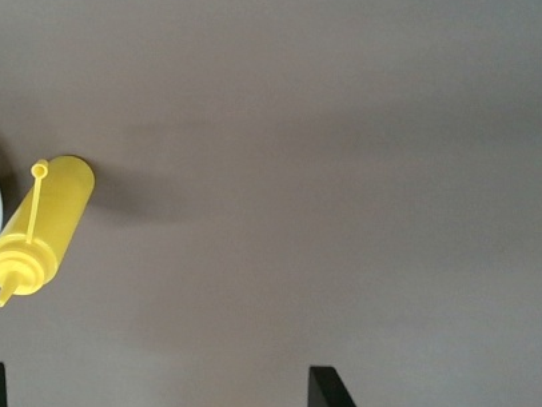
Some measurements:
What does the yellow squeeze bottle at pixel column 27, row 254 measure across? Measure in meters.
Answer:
0.045
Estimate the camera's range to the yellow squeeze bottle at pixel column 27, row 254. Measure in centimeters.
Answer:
34.2
